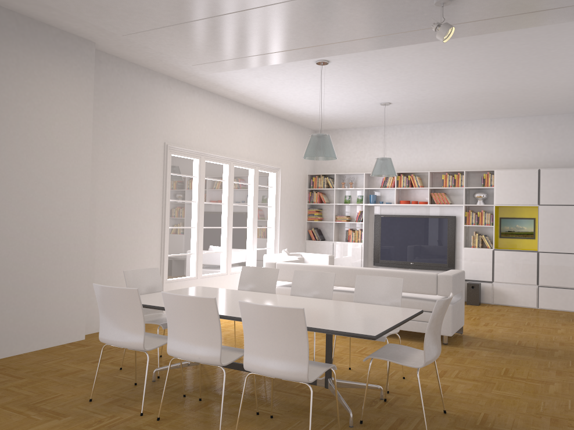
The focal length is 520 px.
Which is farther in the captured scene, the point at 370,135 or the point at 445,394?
the point at 370,135

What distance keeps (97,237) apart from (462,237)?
22.3 ft

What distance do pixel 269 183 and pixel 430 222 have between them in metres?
3.29

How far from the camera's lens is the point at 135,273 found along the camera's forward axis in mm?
5117

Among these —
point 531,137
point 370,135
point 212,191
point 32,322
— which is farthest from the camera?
point 370,135

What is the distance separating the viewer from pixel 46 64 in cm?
553

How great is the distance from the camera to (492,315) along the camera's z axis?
325 inches

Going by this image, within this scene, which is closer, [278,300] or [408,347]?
[408,347]

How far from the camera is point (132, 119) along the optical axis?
685 centimetres

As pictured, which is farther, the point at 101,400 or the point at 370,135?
the point at 370,135

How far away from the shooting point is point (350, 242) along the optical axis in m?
10.9

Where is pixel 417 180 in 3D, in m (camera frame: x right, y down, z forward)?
(2.59, -0.69, 10.22)

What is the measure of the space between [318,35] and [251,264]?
5210mm

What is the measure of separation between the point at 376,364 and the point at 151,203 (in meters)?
3.80

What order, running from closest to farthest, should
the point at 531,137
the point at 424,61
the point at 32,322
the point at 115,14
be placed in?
the point at 115,14, the point at 32,322, the point at 424,61, the point at 531,137

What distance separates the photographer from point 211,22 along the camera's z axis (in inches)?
193

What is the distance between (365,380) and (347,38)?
336 cm

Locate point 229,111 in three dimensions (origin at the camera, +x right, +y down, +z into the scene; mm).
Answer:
(-979, -1779, 8784)

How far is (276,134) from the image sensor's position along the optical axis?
1018 centimetres

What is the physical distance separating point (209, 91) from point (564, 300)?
22.9ft

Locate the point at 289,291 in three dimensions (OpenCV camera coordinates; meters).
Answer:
(0.04, 1.06, 7.18)

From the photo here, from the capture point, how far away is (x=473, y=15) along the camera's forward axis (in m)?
4.56

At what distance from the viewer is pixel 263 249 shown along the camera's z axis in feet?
32.5
